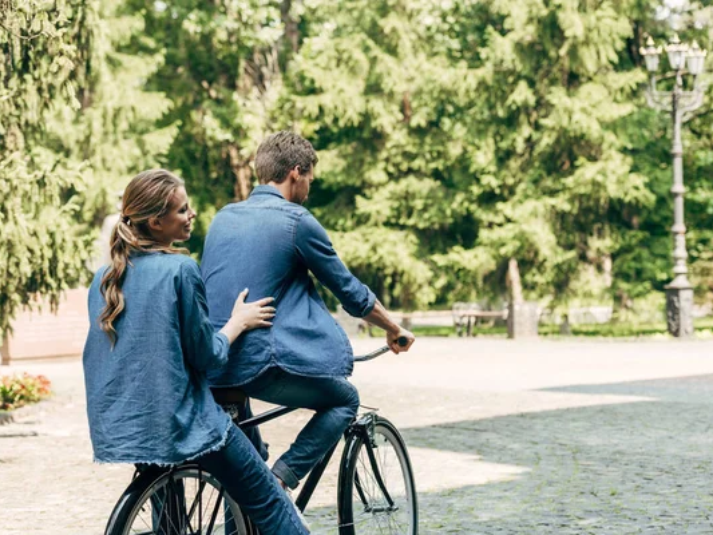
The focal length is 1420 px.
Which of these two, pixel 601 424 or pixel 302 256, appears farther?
pixel 601 424

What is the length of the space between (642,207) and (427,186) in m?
5.63

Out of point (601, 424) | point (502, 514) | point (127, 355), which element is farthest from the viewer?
point (601, 424)

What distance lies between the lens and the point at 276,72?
40.0 metres

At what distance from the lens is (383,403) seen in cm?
1435

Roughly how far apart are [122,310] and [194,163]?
37.7 meters

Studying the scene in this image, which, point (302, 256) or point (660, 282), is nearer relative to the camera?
point (302, 256)

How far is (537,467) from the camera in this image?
9355mm

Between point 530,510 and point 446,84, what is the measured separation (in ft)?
85.5

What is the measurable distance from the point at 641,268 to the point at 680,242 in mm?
5218

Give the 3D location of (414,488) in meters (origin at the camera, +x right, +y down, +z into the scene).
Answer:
(0.24, 0.91, 5.80)

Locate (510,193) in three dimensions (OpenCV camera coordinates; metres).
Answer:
(3.61, -1.74, 33.21)

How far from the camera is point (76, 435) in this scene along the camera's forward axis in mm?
11953

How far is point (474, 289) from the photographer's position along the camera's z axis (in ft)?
113

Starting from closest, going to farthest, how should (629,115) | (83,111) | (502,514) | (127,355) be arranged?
(127,355) → (502,514) → (629,115) → (83,111)

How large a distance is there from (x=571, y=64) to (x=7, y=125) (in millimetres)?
20416

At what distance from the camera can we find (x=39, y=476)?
368 inches

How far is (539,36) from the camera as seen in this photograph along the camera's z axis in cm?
3153

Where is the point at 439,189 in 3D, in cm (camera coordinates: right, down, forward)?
(208, -196, 3552)

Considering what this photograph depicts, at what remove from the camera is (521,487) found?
8.47 meters

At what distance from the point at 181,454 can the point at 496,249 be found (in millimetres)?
28505

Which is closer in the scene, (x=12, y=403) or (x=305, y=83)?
(x=12, y=403)

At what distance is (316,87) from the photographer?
37.2 m
